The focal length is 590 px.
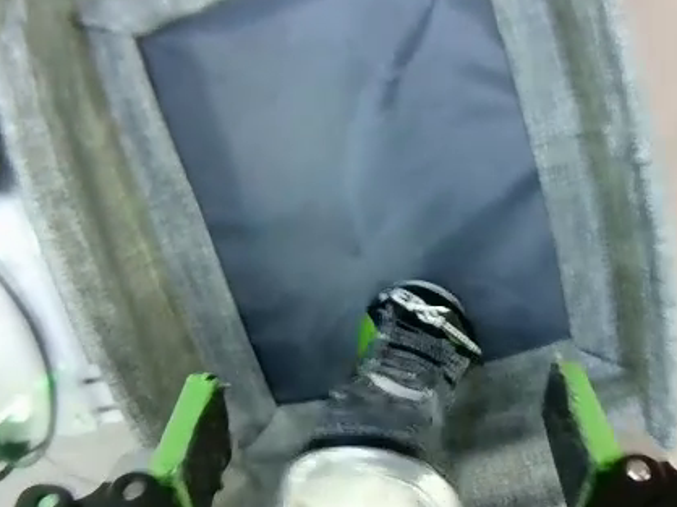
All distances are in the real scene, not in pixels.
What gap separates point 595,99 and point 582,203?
62mm

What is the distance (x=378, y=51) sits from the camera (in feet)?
0.81

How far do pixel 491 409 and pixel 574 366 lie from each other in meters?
0.14

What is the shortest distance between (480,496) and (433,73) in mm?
188

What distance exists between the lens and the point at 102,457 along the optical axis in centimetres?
52.7

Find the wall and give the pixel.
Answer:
(596, 151)

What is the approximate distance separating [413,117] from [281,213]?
0.252 ft

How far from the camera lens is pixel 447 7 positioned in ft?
0.77

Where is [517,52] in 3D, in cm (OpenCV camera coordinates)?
(7.7, -8.6, 23.4)

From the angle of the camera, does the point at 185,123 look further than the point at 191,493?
Yes

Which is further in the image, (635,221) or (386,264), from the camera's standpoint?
(386,264)

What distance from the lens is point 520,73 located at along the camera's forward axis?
237 millimetres

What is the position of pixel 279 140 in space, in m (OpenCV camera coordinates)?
(-0.028, -0.052, 0.267)

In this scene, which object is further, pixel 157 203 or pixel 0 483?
pixel 0 483

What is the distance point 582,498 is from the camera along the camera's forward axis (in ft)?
0.34

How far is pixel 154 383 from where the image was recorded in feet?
0.84

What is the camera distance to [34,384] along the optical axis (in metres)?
0.48

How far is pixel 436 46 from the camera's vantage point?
0.24 meters

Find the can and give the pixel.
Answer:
[394,396]
